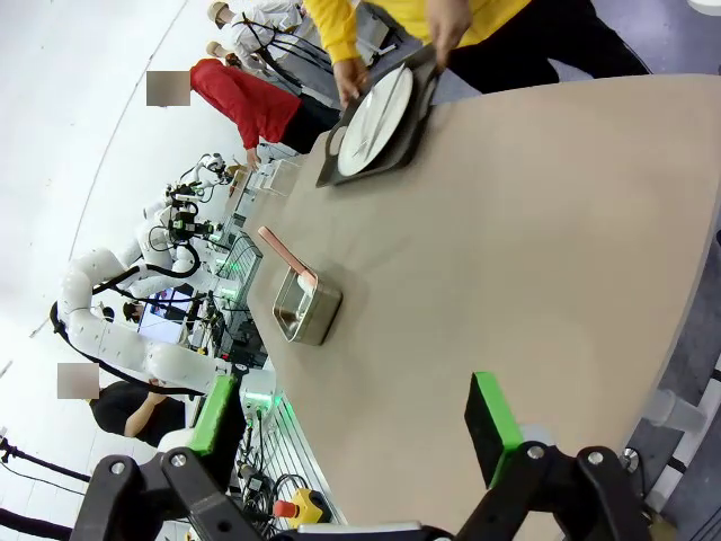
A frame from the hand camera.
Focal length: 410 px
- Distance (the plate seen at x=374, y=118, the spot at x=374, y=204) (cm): 22.5
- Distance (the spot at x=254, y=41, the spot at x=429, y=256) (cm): 278.7
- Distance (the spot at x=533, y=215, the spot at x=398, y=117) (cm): 42.0
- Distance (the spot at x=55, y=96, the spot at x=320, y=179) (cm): 448.8
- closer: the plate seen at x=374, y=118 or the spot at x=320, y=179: plate seen at x=374, y=118
